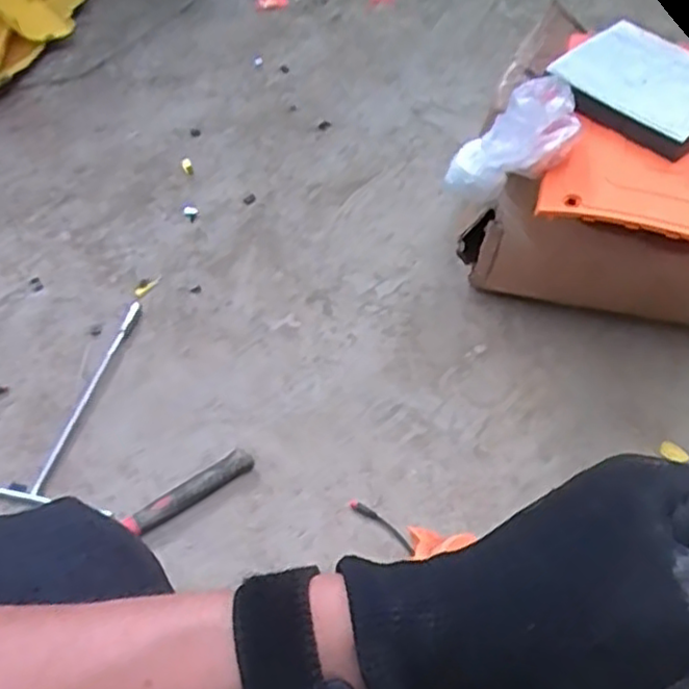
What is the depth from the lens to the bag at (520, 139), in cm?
77.2
